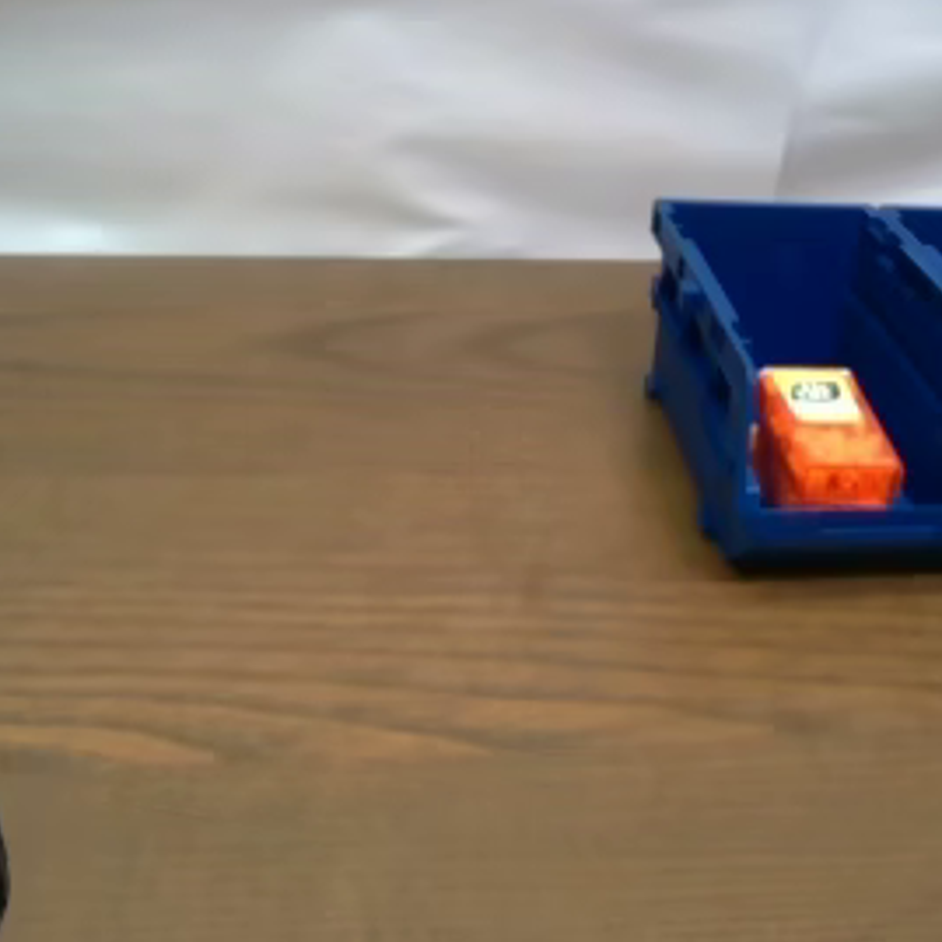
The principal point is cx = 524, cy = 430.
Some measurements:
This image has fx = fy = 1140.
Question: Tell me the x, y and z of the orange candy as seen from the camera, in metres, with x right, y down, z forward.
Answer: 0.104, 0.002, 0.398

